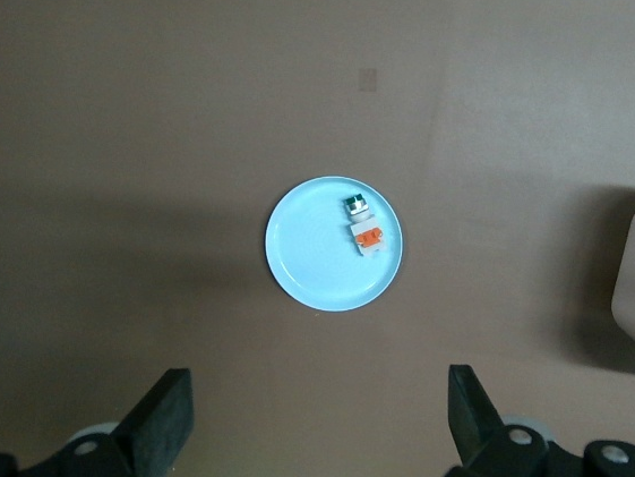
Does the extended centerline of the gripper come within 0.03 m of the light blue plate at (x=316, y=261)? Write 1 for yes and 0 for no. Answer: 0
Please estimate how far the light blue plate at (x=316, y=261) lies ahead of the gripper tips along its pointing axis. Answer: 0.439 m
